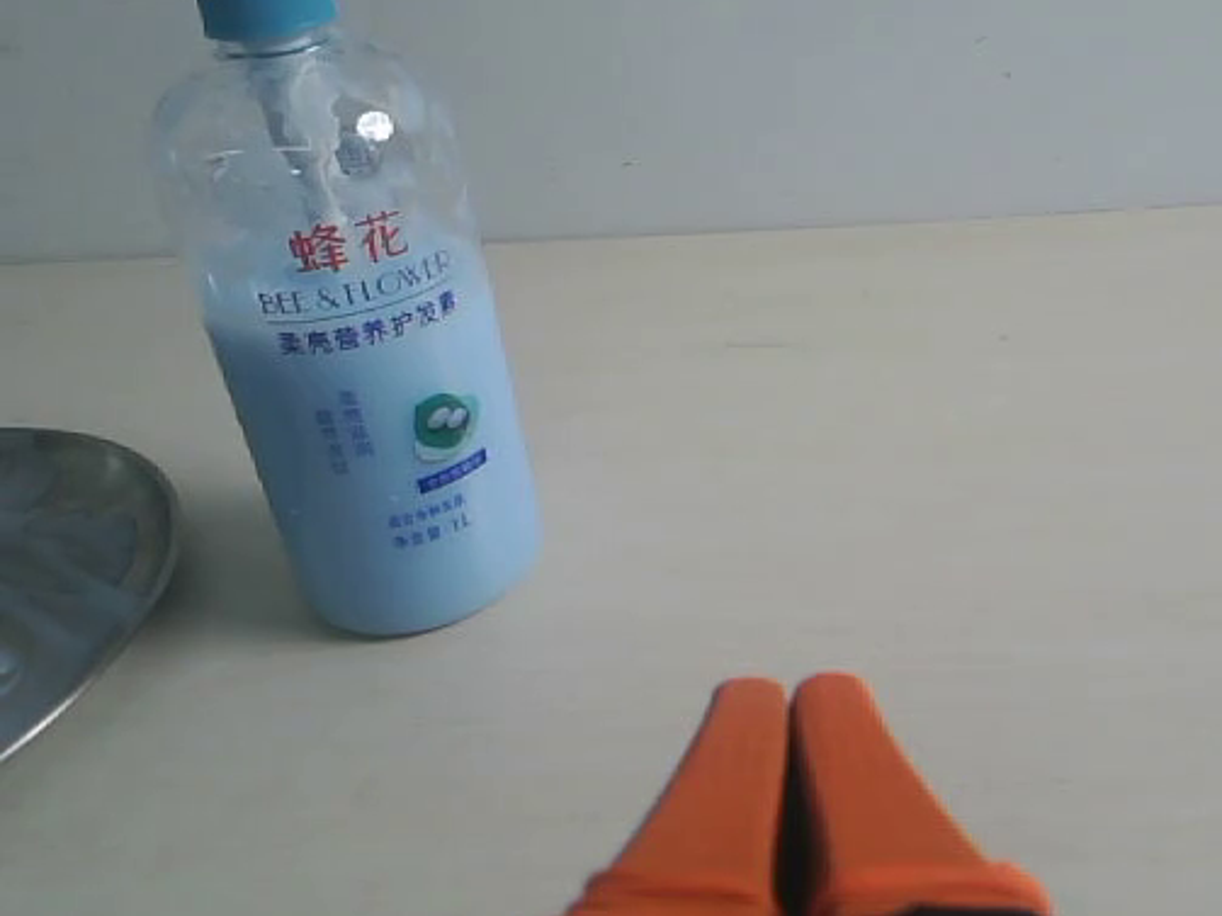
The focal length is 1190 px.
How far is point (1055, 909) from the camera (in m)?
0.307
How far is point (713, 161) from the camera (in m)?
0.676
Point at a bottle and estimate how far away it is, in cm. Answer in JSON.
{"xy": [309, 185], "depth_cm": 32.8}
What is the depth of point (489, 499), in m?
0.402
